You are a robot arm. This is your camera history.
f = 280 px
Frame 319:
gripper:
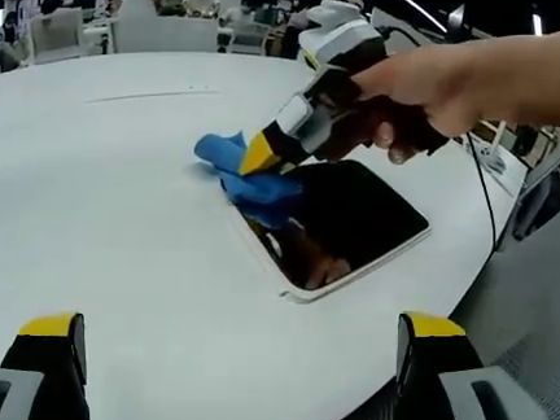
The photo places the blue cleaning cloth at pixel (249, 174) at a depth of 268 mm.
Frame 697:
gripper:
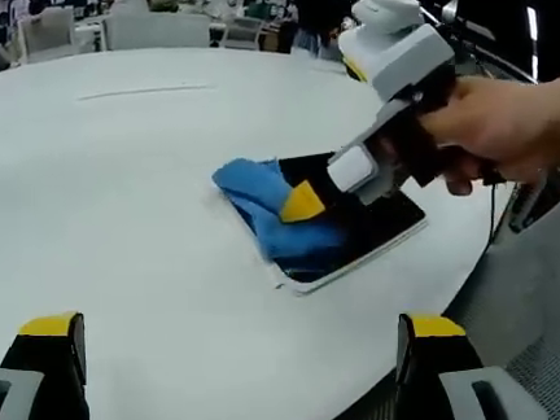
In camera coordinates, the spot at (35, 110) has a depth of 375 mm.
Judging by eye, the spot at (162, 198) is 259 mm from the camera.
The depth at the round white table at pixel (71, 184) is 242 mm.
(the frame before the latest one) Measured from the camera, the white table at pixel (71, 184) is 250 mm away.
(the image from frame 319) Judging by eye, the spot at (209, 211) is 267 mm from the camera.
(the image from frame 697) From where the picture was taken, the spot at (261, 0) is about 3182 mm away.
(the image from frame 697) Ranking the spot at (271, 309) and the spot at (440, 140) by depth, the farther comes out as the spot at (271, 309).
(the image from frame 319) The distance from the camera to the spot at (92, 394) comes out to 112 mm.
